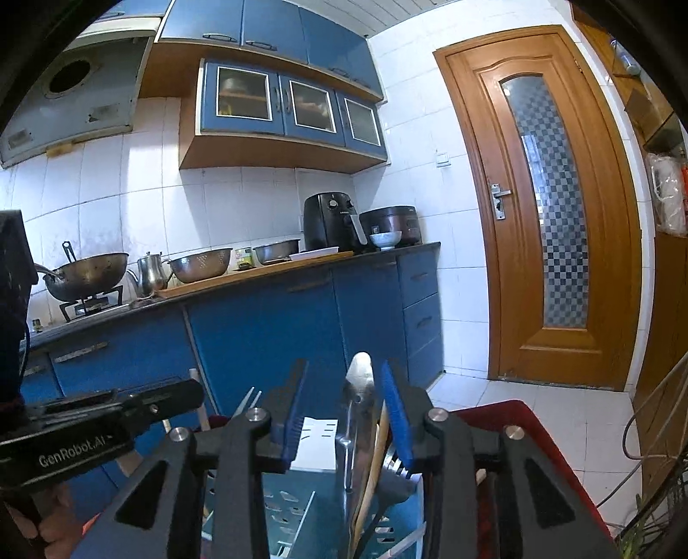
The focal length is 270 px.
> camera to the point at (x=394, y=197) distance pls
1.491m
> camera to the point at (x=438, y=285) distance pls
1.433m
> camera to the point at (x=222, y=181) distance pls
1.042m
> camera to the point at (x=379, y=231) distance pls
1.299m
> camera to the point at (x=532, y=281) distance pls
1.055m
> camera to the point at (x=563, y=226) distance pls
0.879m
